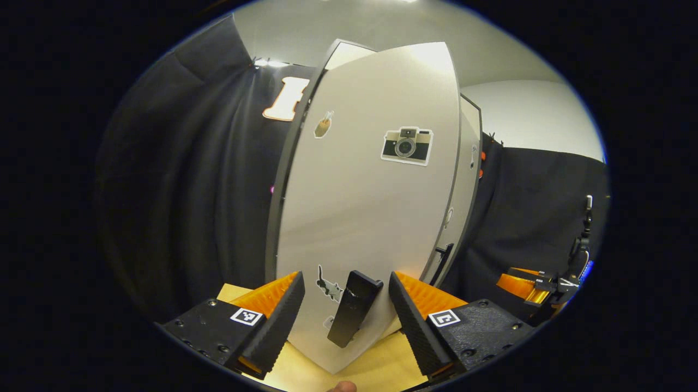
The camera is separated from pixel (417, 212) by 0.13 m.
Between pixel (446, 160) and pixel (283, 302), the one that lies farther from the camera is pixel (446, 160).
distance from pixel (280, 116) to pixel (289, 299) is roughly 0.83 m
